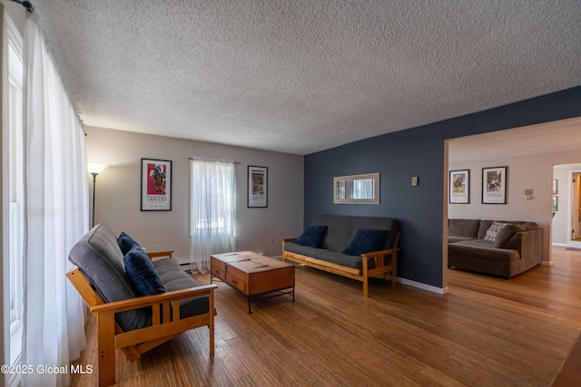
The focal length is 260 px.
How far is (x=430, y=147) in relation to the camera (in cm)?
362

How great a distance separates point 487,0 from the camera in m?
1.38

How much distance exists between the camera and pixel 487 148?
188 inches

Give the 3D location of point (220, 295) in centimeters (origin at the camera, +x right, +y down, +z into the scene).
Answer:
(-92, 134, 339)

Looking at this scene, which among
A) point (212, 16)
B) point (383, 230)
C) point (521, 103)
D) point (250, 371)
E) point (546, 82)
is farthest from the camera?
point (383, 230)

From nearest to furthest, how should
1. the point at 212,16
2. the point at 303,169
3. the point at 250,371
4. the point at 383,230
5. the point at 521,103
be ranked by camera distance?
the point at 212,16, the point at 250,371, the point at 521,103, the point at 383,230, the point at 303,169

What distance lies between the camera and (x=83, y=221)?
2910mm

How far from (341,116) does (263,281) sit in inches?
87.9

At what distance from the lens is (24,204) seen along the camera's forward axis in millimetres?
1315

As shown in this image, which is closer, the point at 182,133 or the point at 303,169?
the point at 182,133

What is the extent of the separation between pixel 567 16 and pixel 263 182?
4.55 meters

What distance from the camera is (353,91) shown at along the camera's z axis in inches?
100.0

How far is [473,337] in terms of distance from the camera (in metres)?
2.36

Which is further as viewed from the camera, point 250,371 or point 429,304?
point 429,304

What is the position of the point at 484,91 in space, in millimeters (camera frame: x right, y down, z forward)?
(1880, -986, 2521)

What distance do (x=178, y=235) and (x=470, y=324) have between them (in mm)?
4200

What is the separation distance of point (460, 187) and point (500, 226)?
1598 mm

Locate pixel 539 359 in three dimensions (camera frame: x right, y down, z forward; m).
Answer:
(1.94, 1.30, 2.03)

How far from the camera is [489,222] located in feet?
17.9

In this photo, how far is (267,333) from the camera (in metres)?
2.42

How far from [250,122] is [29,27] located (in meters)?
2.33

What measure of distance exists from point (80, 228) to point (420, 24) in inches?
137

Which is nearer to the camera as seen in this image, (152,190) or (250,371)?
(250,371)
